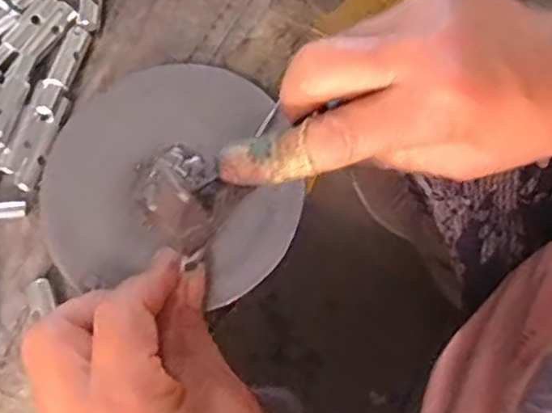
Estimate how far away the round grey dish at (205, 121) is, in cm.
32.4
